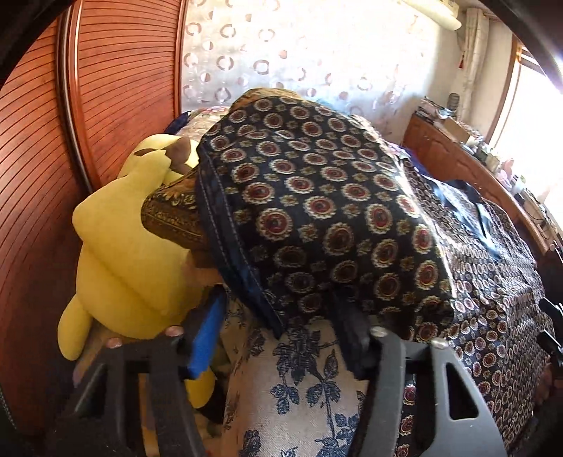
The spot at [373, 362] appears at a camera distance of 58 mm.
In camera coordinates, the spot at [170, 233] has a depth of 117 mm.
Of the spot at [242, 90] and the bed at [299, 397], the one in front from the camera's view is the bed at [299, 397].
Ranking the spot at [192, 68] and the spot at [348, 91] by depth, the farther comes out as the spot at [348, 91].
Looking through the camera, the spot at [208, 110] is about 1014 mm away.
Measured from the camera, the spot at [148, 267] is 193 mm away.
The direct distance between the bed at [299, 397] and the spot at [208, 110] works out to 1271 mm.
